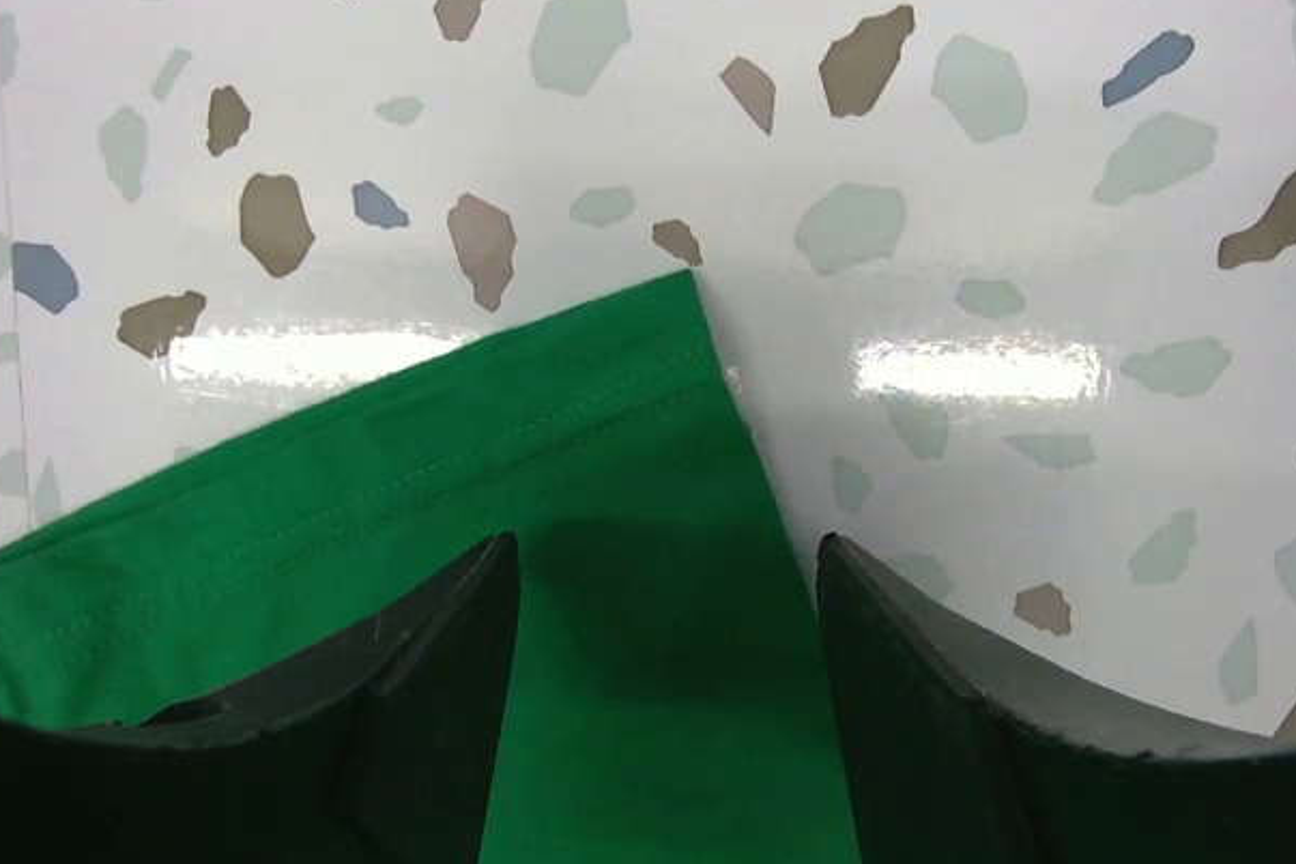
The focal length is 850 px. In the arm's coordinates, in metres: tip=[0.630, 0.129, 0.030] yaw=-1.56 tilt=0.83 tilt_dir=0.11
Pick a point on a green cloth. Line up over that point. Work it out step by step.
Green cloth: pixel (671, 815)
Where the gripper would land: (668, 547)
Error right in the image: about -0.001 m
Error up in the image: about -0.053 m
Image right, in the arm's axes = (cos(yaw), sin(yaw)) = (cos(-1.56), sin(-1.56)) = (0.011, -1.000)
Image up, in the arm's axes = (-sin(yaw), cos(yaw)) = (1.000, 0.011)
Move = error right * image right + error up * image up = -0.001 * (0.011, -1.000) + (-0.053) * (1.000, 0.011) = (-0.053, 0.000) m
New position = tip + move = (0.630, 0.129) + (-0.053, 0.000) = (0.577, 0.129) m
Distance to move = sqrt((-0.053)^2 + 0.000^2) = 0.053 m
Lined up before the move (within 0.02 m)? 0.053 >= 0.02, so no
